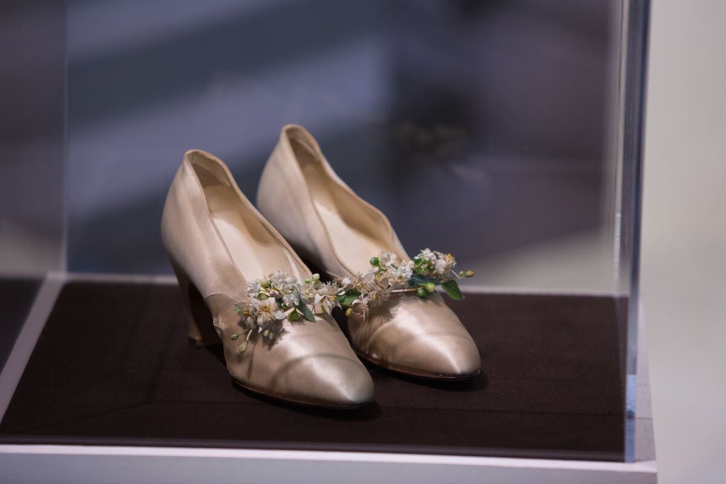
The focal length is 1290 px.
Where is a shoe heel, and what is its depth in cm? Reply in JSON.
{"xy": [195, 311], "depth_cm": 97.8}
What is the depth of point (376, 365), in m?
0.92
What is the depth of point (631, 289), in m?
0.80
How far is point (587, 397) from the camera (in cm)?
88.2
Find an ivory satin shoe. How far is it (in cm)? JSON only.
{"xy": [255, 294], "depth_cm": 87.6}
